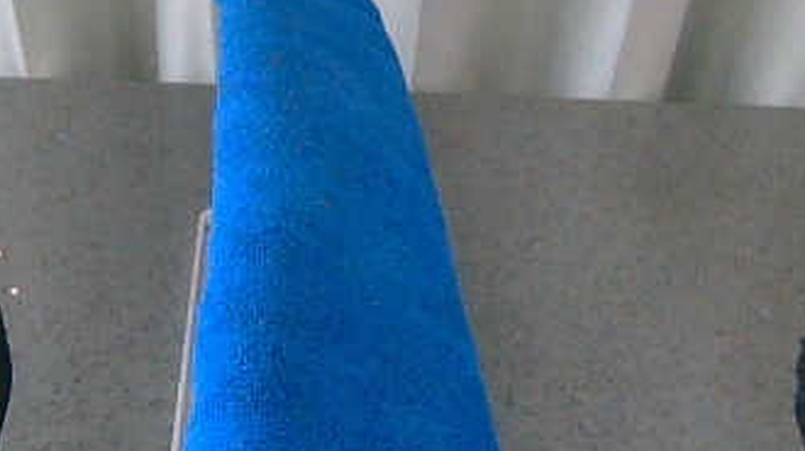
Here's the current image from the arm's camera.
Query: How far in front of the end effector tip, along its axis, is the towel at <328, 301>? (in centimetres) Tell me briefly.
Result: Looking down the gripper's axis, the fingertips are behind the towel at <328, 301> by 18.7 cm.
